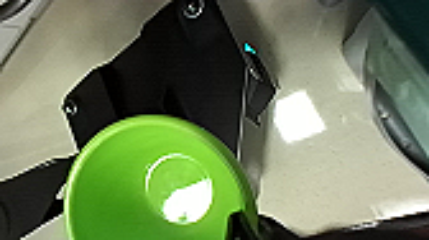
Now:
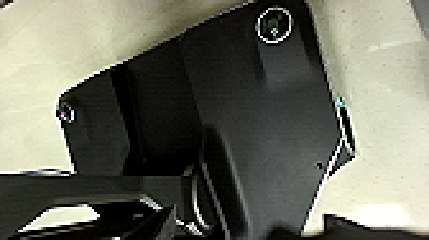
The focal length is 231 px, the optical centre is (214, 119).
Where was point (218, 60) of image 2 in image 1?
[165, 38]
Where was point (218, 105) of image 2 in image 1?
[170, 69]
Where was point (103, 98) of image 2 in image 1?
[96, 89]
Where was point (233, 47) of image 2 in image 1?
[172, 27]
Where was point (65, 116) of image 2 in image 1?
[69, 109]
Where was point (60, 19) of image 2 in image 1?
[64, 52]
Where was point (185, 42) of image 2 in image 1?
[143, 32]
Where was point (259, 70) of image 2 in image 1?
[190, 37]
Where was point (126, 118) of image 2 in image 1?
[113, 100]
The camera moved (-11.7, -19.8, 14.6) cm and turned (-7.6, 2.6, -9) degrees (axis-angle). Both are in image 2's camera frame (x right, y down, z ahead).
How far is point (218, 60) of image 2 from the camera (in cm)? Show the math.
Same point in image 1: (165, 38)
Lens distortion: small
With the camera's turn undone = (165, 38) rotated by (7.6, -2.6, 9) degrees = (167, -7)
Disparity in y = -7 - 60 = -67 px
Pixels from centre = -7 - 119 = -126 px
Depth = (focal length · move down - pixels from centre · move ahead) / disparity = (231 · (-19.8) - (-126) · 14.6) / (-67) = (-4573.8 - (-1839.6)) / (-67) = -2734.2 / (-67) = 40.8 cm
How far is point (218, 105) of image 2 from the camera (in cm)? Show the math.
Same point in image 1: (170, 69)
Lens distortion: small
With the camera's turn undone = (170, 69) rotated by (7.6, -2.6, 9) degrees = (168, 28)
Disparity in y = 28 - 105 = -77 px
Pixels from centre = 28 - 119 = -91 px
Depth = (focal length · move down - pixels from centre · move ahead) / disparity = (231 · (-19.8) - (-91) · 14.6) / (-77) = (-4573.8 - (-1328.6)) / (-77) = -3245.2 / (-77) = 42.1 cm
